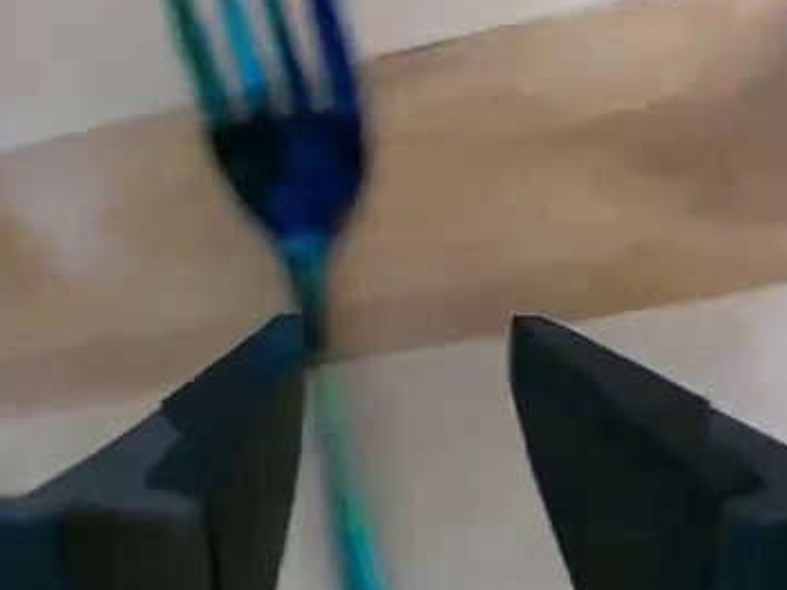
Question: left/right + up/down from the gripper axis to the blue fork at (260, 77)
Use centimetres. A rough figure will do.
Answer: Shift 2cm to the left and 4cm up.

